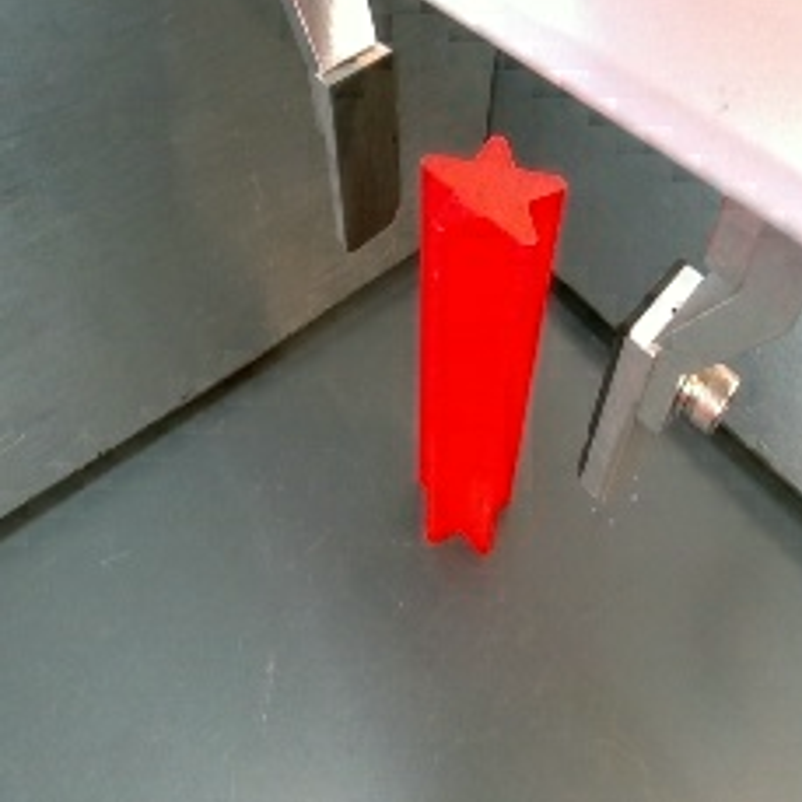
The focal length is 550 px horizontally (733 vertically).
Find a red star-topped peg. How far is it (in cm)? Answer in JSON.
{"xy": [492, 225], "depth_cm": 12.2}
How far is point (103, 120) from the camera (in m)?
0.198
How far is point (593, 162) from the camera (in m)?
0.252
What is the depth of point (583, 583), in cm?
19.5
